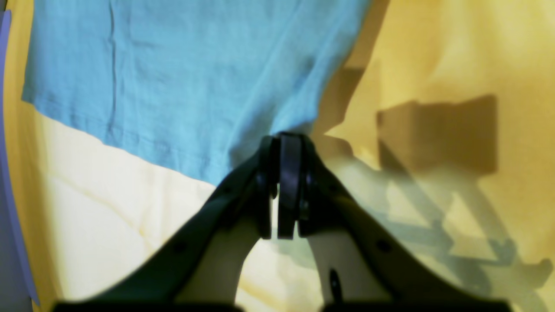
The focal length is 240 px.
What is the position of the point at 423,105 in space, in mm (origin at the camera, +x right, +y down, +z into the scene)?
(62, -23, 103)

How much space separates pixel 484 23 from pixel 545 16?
18 mm

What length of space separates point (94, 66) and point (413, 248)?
0.271 meters

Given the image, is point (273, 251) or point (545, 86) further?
point (273, 251)

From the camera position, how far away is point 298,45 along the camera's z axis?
122 mm

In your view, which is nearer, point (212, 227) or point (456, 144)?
point (212, 227)

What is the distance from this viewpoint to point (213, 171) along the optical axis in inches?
6.53

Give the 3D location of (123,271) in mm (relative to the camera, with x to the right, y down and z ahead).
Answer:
(-169, 120, 249)

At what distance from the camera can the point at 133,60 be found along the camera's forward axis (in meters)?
0.177

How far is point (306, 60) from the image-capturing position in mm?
122

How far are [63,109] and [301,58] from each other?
25.9 centimetres

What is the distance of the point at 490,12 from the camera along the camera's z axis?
0.087 m

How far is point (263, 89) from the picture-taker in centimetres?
13.5

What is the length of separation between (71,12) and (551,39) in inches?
12.23

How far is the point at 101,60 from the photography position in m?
0.193

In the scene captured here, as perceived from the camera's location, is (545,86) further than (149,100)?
No

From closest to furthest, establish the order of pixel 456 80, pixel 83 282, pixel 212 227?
pixel 212 227
pixel 456 80
pixel 83 282

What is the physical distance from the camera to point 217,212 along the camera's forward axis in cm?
7.1

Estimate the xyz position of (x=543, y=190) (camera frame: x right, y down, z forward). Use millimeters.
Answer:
(104, 13, 92)

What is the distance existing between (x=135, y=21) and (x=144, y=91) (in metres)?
0.049

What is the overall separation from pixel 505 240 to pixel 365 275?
0.289ft

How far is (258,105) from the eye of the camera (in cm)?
13.9

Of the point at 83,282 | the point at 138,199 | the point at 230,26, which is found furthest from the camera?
the point at 83,282
